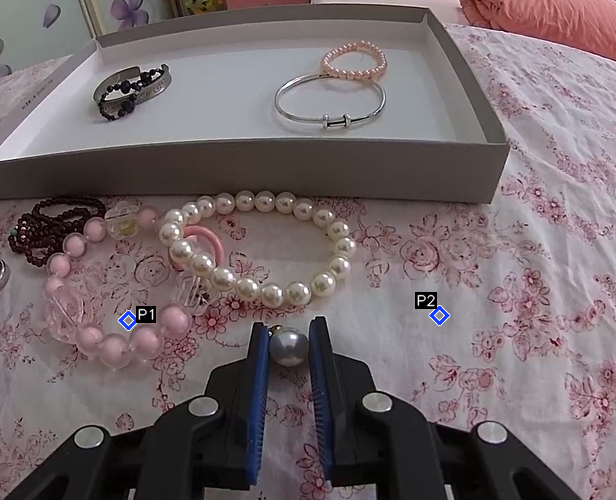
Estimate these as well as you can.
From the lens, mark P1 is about 13.7 cm away.
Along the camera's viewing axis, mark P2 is 13.1 cm out.
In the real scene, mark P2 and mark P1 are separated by 12.1 cm, point to point.
